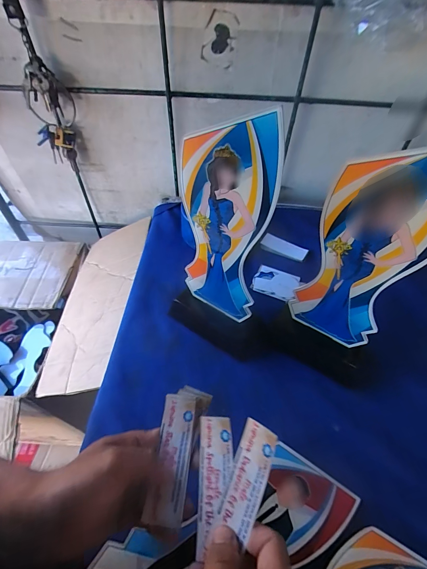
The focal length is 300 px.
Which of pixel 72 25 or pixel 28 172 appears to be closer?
pixel 72 25

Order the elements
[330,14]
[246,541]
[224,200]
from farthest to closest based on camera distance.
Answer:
[330,14]
[224,200]
[246,541]

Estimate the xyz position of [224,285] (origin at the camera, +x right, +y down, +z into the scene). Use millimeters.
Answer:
(14, 1, 380)

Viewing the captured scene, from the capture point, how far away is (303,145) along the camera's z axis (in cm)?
57.4

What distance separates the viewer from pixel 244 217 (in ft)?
0.954

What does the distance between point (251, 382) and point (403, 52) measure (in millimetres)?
525

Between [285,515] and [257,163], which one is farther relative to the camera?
[285,515]

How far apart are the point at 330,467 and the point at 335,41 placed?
22.60 inches

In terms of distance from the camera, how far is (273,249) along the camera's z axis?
0.541m

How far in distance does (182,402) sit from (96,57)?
54.5 cm

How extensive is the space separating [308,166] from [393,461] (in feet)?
1.672

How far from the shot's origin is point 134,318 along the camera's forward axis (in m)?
0.461

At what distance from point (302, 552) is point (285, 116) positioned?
59.5cm

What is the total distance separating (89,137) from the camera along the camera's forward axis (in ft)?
1.944

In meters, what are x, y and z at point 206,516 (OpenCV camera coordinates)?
(-0.006, 0.186, 0.244)

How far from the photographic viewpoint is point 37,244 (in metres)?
0.714

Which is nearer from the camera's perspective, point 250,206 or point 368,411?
point 250,206

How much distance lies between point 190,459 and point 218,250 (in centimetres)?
21.0

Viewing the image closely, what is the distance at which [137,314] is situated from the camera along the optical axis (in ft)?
1.528

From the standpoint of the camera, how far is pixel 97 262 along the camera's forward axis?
645mm

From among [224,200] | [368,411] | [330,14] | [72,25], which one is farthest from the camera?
[72,25]

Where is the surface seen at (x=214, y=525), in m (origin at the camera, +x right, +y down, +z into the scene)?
(0.001, 0.190, 0.239)

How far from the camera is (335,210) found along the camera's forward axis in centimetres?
28.1
